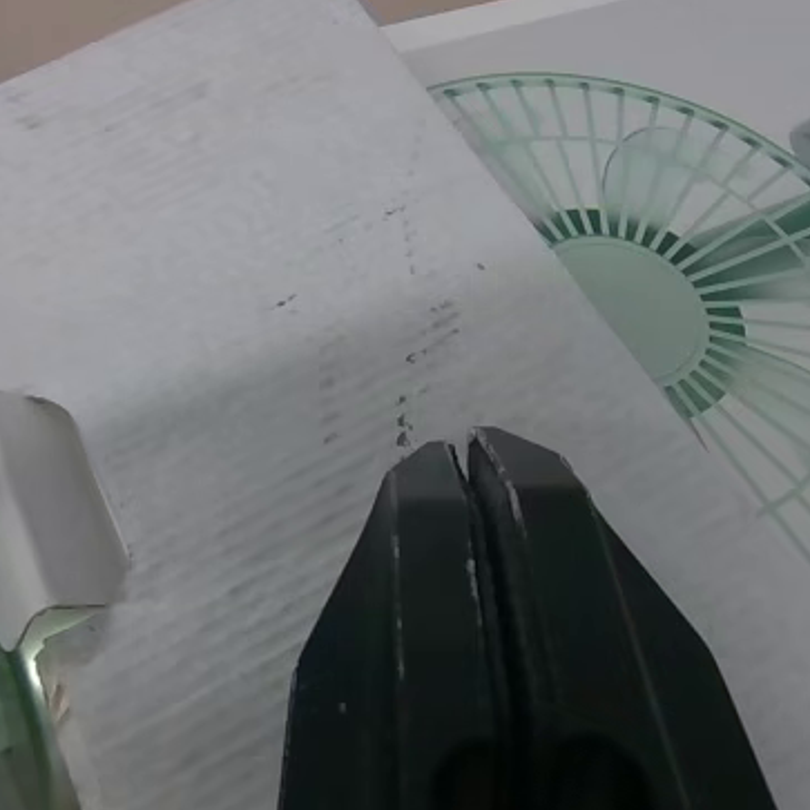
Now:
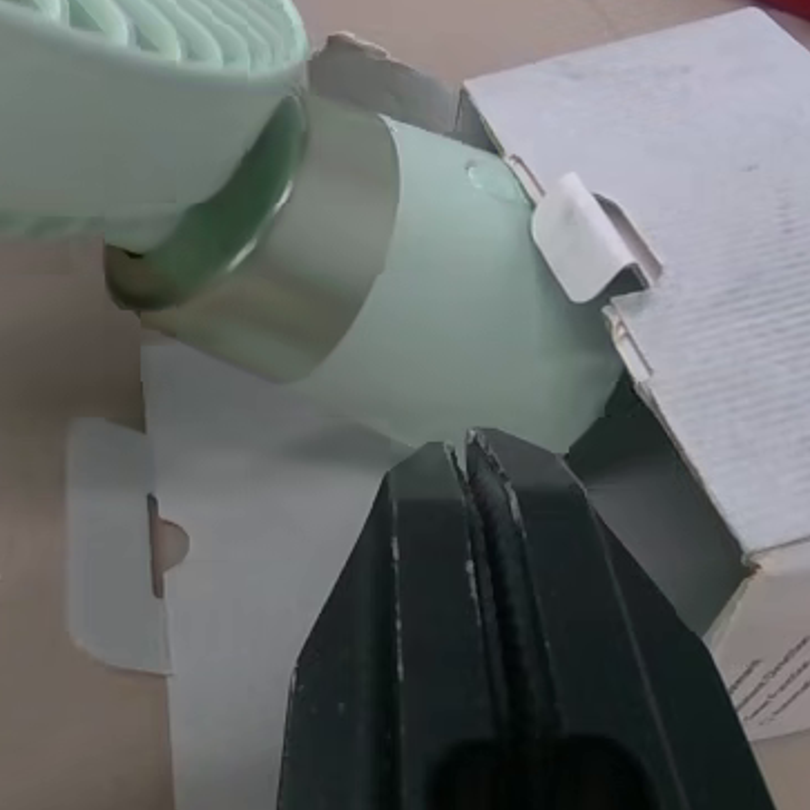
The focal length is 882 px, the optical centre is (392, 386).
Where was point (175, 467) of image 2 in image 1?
out of view
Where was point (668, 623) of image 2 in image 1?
on the gripper
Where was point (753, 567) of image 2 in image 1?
out of view
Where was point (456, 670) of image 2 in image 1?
on the gripper
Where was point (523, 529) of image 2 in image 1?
on the gripper
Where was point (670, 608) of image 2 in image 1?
on the gripper
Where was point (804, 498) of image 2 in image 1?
out of view
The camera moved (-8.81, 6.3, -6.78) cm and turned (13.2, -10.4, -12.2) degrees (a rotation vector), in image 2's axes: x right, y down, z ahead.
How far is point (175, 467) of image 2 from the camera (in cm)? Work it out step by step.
Match in image 1: out of view, so can't triangulate
Estimated depth ~ 24.0 cm
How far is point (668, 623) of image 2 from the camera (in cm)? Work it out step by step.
Match in image 1: it moves with the camera, so can't triangulate
Estimated depth ~ 6.7 cm
